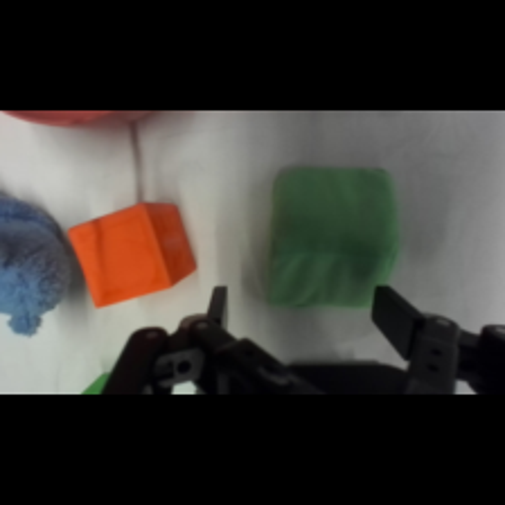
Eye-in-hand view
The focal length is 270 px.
Distance (the orange block @ (131, 251), the green triangle @ (330, 237)) - 4.8 inches.
the green triangle @ (330, 237) breadth - 2.8 inches.
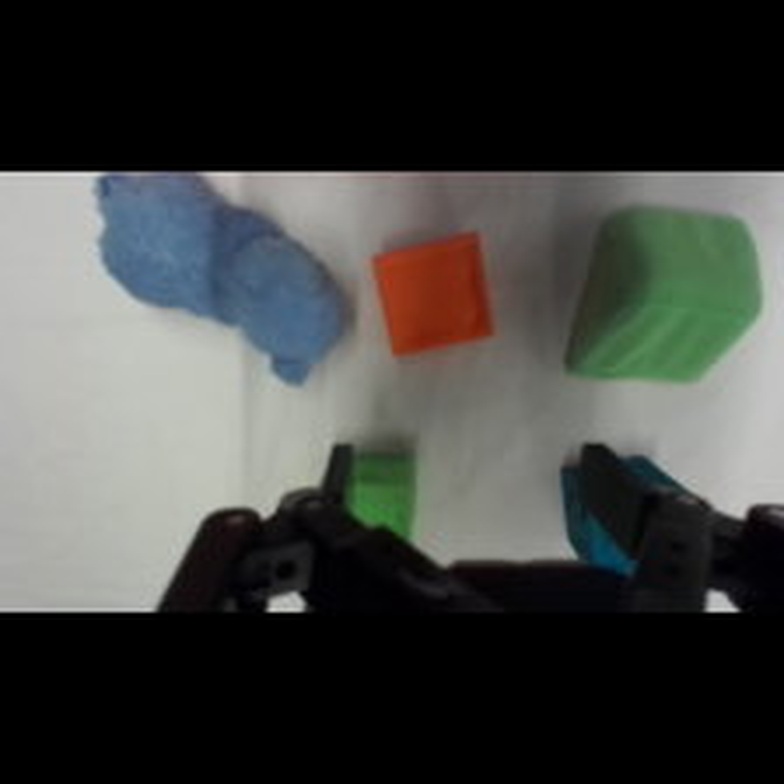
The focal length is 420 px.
Distance (the orange cube @ (432, 295), the green triangle @ (663, 295)) - 4.6 inches.
the orange cube @ (432, 295) breadth - 2.1 inches.
